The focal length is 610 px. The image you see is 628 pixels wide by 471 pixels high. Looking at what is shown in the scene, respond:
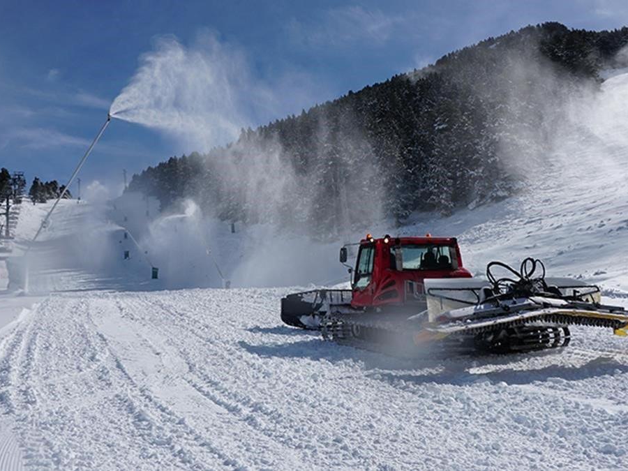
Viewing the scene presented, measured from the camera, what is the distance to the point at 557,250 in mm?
28660

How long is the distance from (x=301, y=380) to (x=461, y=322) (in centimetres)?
219

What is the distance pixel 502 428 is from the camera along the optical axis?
5.34 meters

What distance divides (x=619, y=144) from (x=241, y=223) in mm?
37778

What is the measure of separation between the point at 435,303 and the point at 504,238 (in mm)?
29587

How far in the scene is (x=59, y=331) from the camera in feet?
43.0

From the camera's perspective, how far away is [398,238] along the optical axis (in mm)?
10793

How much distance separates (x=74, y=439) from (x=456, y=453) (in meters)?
3.20

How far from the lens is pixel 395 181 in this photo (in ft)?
177

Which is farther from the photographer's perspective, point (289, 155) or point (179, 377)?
point (289, 155)

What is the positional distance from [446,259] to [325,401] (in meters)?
5.48

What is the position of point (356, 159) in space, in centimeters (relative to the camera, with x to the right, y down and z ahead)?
(408, -725, 5823)

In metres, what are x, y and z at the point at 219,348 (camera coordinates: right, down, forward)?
(-1.64, 1.96, 10.54)

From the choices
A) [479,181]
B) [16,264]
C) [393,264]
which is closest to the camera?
[393,264]

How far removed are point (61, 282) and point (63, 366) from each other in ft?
137

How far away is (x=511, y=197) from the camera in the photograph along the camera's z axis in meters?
45.3

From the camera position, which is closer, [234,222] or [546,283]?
[546,283]

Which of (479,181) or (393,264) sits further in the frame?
(479,181)

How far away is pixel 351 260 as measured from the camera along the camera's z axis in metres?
44.2

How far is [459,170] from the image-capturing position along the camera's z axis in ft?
167

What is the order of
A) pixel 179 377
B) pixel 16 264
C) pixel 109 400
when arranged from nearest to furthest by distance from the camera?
pixel 109 400 → pixel 179 377 → pixel 16 264

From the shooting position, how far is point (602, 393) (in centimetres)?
639

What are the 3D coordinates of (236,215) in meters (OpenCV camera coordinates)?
(-8.73, -2.22, 68.89)
